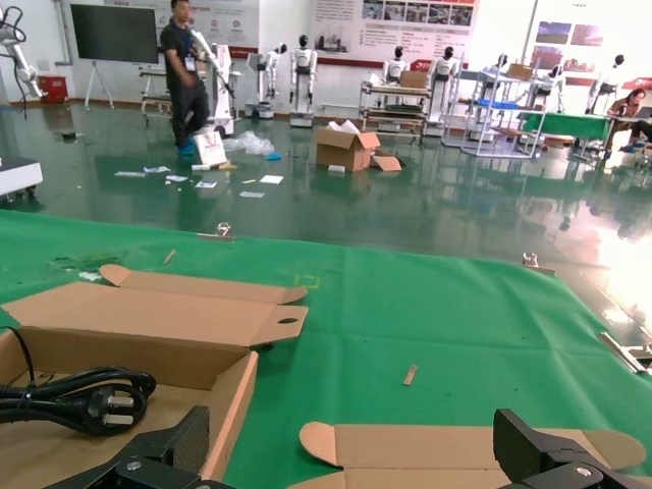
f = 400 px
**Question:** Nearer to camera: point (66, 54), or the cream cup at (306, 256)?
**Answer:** Not found.

